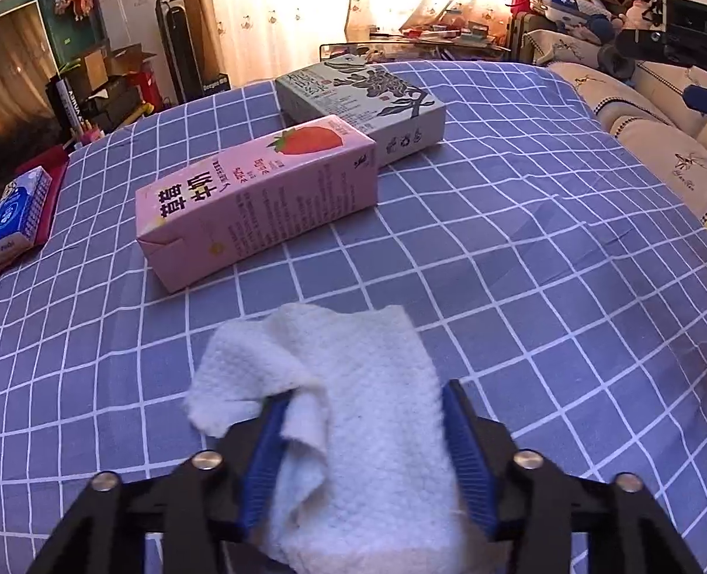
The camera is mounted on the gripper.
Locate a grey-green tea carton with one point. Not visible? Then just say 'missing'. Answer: (366, 101)
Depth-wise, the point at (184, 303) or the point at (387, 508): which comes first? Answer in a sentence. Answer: When the point at (184, 303) and the point at (387, 508) are compared by distance to the camera, the closer is the point at (387, 508).
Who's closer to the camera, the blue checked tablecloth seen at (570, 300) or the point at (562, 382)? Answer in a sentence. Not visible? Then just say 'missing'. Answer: Looking at the blue checked tablecloth seen at (570, 300) and the point at (562, 382), what sits nearer the lens is the point at (562, 382).
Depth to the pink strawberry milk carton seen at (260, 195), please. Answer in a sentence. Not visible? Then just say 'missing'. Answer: The pink strawberry milk carton seen at (260, 195) lies at roughly 157 mm from the camera.
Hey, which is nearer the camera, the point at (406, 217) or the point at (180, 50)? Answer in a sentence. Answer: Of the point at (406, 217) and the point at (180, 50), the lower depth value goes to the point at (406, 217).
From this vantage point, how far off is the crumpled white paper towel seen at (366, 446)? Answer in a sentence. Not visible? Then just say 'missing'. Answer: As far as I can tell, the crumpled white paper towel seen at (366, 446) is 98 mm from the camera.
